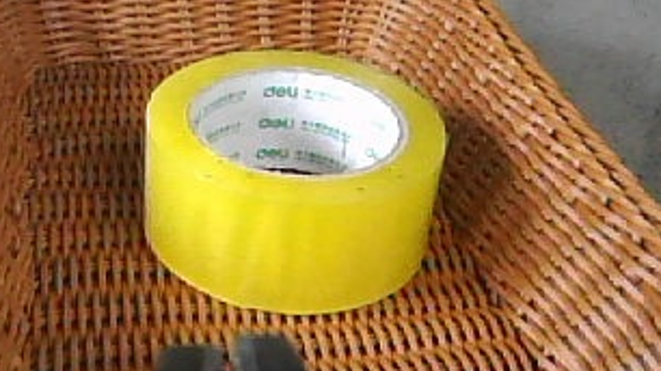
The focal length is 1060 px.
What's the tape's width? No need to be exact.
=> 103 mm
